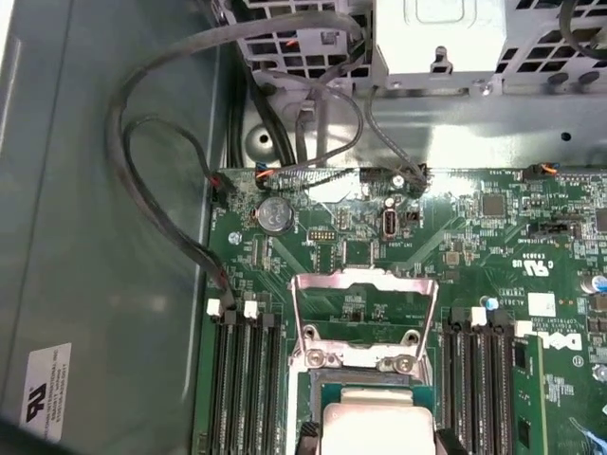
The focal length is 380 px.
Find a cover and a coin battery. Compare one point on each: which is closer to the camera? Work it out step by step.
Cover: pixel (365, 277), depth ≈ 15.6 cm
Coin battery: pixel (275, 214), depth ≈ 21.7 cm
Compare the depths: 15.6 < 21.7
Answer: cover
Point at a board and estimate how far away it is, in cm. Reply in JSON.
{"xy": [492, 246], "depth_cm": 20.5}
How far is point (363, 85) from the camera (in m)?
0.243
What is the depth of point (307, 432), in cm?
14.1
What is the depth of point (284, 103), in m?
0.254
